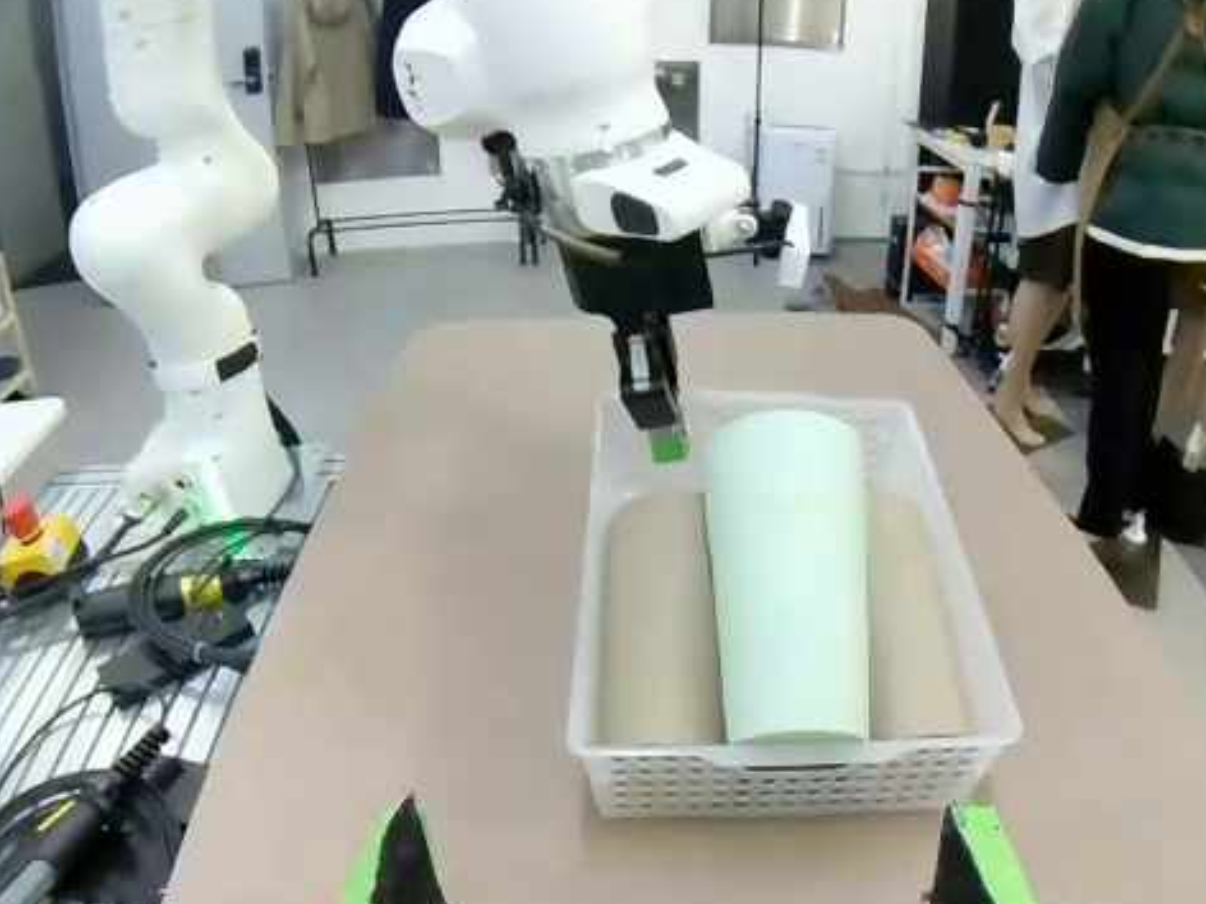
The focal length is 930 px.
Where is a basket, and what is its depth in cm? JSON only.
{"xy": [885, 775], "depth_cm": 42.9}
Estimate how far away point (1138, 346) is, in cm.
180.4
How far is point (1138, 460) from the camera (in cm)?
196.7
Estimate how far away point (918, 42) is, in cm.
351.7
